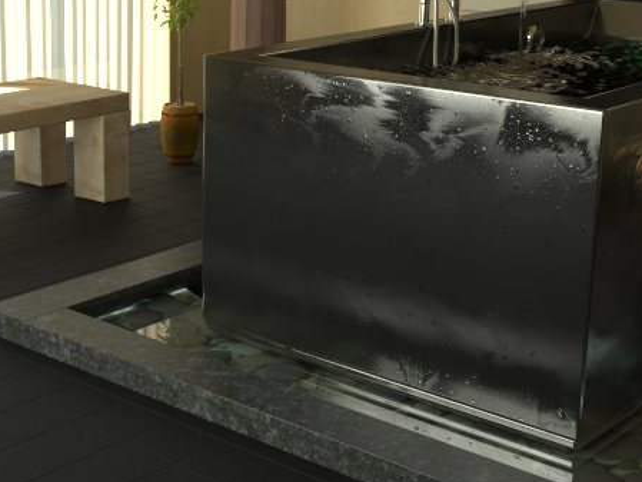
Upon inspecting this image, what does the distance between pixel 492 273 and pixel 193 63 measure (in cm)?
371

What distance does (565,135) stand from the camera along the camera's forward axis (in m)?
2.60

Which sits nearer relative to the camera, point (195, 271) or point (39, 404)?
point (39, 404)

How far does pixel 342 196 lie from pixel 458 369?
1.55 ft

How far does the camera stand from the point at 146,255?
403cm

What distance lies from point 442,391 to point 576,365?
0.35 metres

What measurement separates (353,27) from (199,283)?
2.77m

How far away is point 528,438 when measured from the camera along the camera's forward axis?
2.83 meters

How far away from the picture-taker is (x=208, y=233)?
10.7 feet

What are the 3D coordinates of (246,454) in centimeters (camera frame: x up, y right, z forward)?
(-45, -16, 272)

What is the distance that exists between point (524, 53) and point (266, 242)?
4.31 ft

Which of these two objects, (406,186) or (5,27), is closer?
(406,186)

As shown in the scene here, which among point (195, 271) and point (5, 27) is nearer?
point (195, 271)

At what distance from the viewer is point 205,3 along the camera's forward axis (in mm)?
6204

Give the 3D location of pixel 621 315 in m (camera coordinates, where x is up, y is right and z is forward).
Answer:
(-0.16, 0.63, 2.79)

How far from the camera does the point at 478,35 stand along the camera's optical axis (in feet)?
13.1

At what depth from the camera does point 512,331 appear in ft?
9.11

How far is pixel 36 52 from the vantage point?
5.35 meters

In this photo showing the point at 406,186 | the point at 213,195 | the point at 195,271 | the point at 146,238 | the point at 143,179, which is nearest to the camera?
the point at 406,186

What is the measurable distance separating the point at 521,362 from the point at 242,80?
3.11ft

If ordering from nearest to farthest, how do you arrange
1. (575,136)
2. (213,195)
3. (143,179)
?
(575,136), (213,195), (143,179)

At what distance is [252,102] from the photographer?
3.09 meters

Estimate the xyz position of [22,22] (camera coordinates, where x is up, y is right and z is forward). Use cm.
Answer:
(93, -127, 528)
